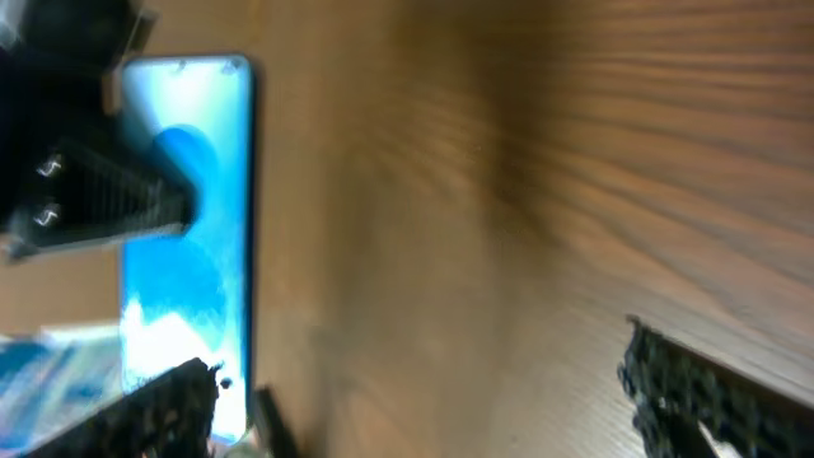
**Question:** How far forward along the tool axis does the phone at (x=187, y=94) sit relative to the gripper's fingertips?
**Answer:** The fingertips would draw even with the phone at (x=187, y=94) after a forward move of 0.095m.

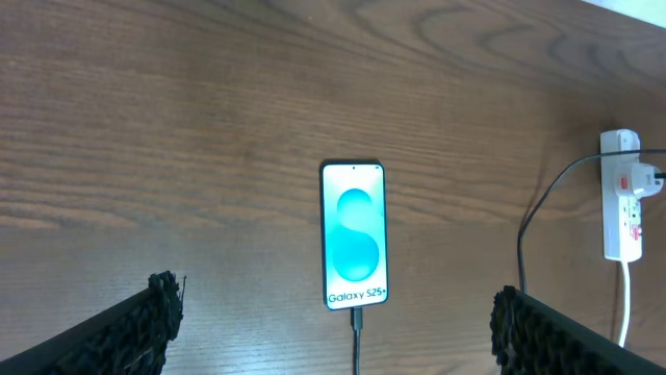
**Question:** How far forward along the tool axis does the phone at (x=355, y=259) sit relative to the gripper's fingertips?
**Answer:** The fingertips would draw even with the phone at (x=355, y=259) after a forward move of 0.228m.

